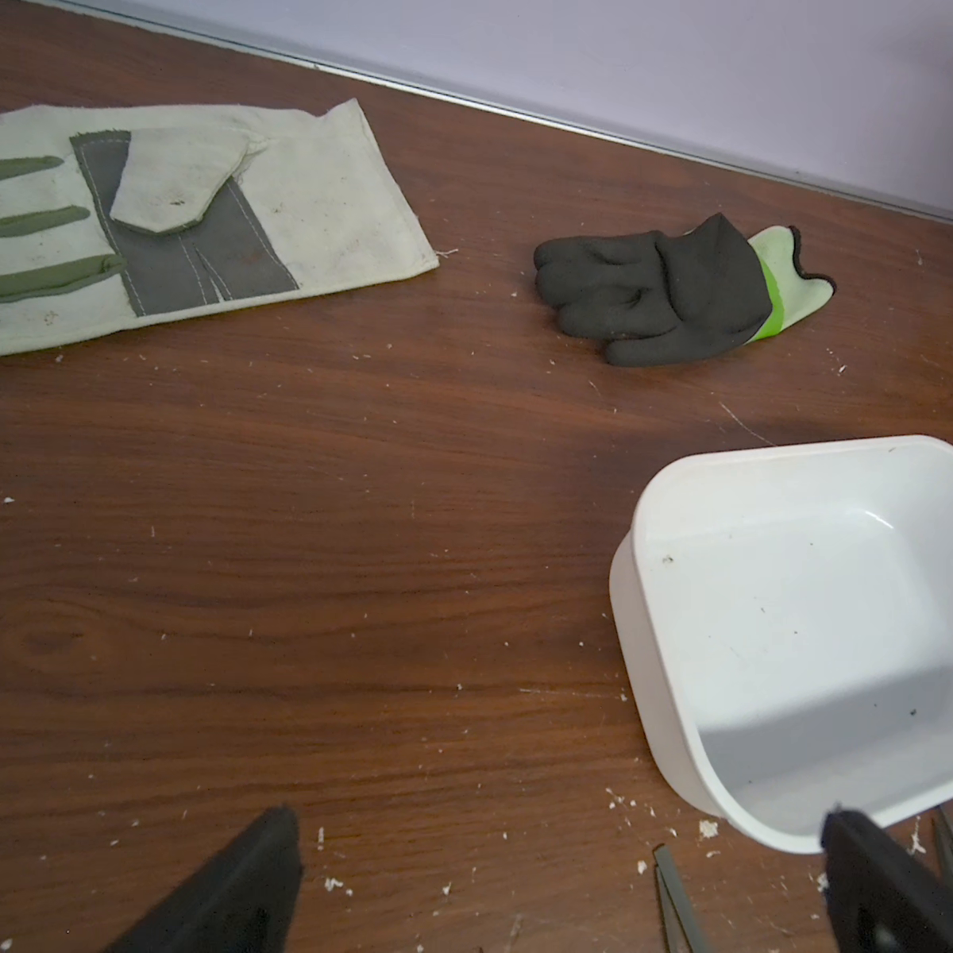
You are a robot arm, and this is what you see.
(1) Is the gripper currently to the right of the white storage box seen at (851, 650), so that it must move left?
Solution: no
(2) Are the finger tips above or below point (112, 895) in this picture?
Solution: above
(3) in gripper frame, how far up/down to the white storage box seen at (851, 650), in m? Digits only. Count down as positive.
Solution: 0.121
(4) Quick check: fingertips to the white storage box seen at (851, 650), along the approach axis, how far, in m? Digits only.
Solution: 0.188
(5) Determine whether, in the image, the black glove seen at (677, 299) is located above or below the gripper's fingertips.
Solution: above
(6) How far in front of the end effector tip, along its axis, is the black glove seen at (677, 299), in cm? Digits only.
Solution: 32.9
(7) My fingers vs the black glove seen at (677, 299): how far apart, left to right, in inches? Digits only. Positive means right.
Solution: 3.4
